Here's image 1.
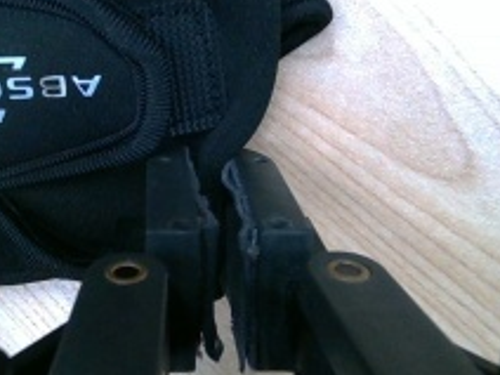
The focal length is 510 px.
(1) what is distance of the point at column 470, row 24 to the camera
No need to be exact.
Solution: Maybe 107 mm.
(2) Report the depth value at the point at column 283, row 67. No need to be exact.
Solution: It's about 109 mm away.
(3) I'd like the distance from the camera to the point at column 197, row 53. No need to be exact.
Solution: Approximately 77 mm.
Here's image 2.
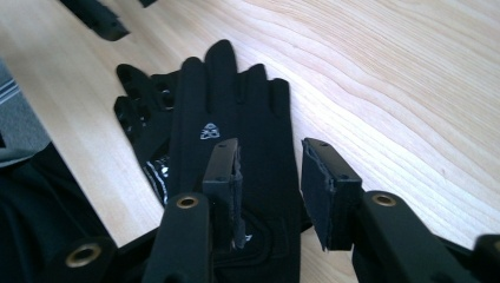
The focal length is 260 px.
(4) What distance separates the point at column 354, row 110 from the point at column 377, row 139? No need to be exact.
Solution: Close to 32 mm.
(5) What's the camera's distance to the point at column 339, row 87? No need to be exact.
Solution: Roughly 230 mm from the viewpoint.
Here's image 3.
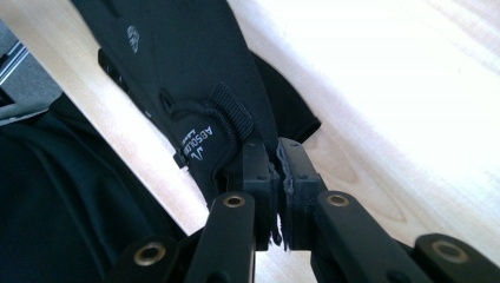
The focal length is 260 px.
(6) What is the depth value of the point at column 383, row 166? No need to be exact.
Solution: 179 mm.
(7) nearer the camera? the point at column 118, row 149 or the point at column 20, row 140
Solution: The point at column 118, row 149 is nearer.
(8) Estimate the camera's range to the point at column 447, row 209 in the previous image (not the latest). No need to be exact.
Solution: I'd say 184 mm.
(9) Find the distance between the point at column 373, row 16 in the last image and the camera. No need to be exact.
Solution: The point at column 373, row 16 in the last image sits about 194 mm away.
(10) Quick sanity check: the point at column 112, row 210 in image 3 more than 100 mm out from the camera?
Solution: Yes.
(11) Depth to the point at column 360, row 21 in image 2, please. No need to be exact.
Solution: The camera is 256 mm from the point at column 360, row 21 in image 2.
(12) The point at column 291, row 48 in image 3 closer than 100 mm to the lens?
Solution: No.
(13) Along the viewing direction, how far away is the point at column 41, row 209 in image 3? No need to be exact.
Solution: It's about 232 mm away.
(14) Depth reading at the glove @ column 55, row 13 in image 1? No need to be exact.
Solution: Estimated at 70 mm.
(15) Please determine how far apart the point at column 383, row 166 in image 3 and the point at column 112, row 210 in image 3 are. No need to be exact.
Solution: Around 229 mm.
